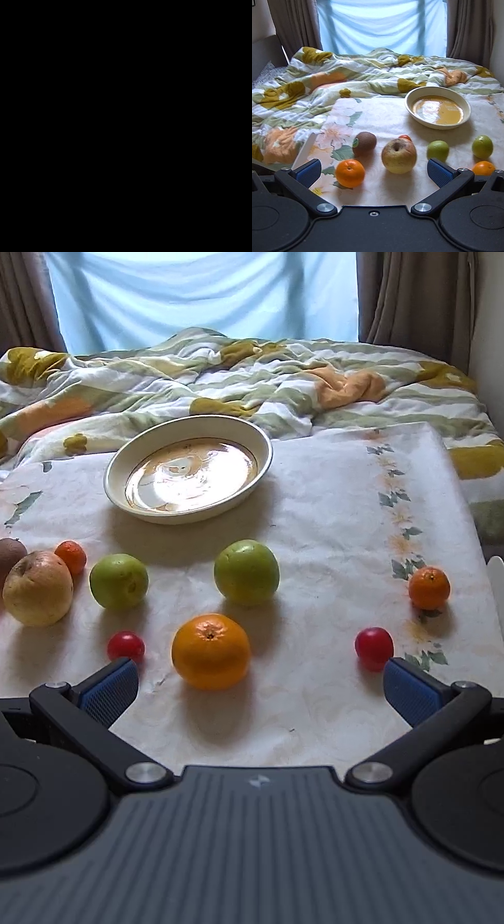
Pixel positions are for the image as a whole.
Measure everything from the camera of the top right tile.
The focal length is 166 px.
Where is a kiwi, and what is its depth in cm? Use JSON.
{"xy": [364, 143], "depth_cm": 34.7}
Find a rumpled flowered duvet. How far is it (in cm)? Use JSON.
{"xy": [312, 92], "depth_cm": 99.0}
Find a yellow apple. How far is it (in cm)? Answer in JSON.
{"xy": [399, 156], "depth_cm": 28.8}
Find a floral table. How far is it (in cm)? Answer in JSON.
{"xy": [392, 114], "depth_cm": 47.1}
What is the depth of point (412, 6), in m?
1.251
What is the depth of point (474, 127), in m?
0.399
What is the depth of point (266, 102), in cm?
84.1
